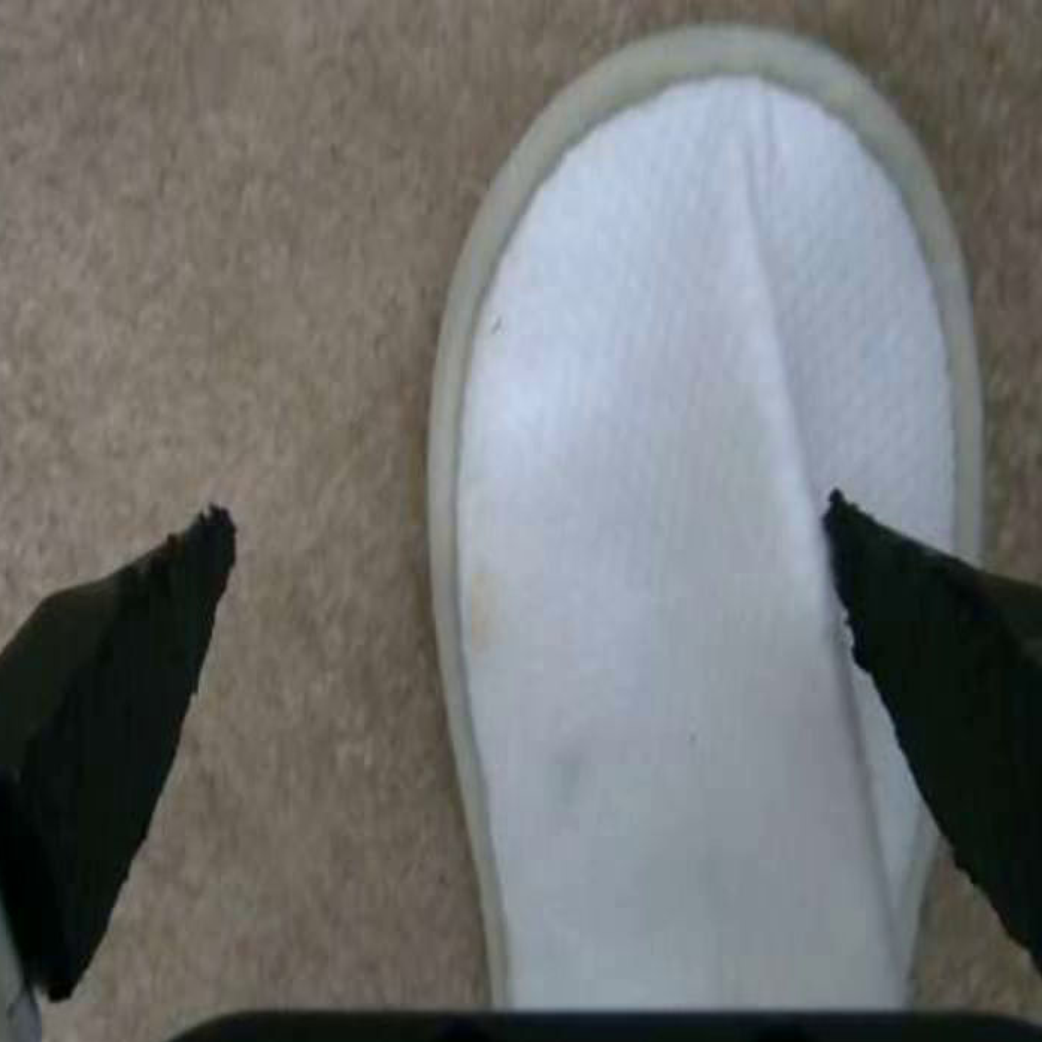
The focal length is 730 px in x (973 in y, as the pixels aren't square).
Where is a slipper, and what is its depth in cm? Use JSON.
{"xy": [712, 524], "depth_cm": 13.5}
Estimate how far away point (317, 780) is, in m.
0.181
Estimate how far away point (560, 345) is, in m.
0.136
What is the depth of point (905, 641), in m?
0.105
